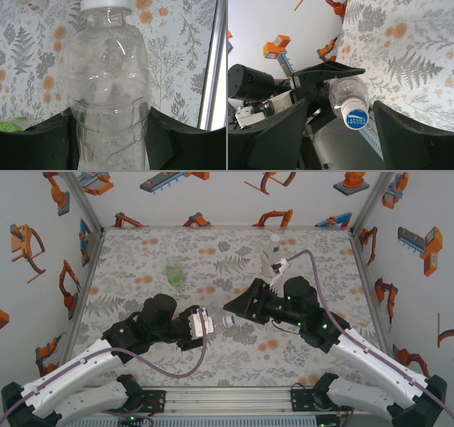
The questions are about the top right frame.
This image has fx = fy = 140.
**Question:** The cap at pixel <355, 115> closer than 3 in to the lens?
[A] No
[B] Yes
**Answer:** [A]

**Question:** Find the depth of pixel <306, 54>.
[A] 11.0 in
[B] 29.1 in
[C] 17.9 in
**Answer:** [B]

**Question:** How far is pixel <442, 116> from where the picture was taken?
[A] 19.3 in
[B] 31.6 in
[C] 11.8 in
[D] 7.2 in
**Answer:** [C]

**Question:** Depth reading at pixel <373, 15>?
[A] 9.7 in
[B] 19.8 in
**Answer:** [B]

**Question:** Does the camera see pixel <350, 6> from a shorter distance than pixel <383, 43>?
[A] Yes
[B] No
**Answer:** [B]

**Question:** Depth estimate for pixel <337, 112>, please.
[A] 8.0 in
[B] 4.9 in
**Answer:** [A]

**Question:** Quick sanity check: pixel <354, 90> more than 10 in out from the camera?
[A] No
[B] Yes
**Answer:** [A]

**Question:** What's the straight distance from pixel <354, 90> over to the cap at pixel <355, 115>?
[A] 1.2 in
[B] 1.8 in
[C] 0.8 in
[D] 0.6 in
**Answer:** [B]

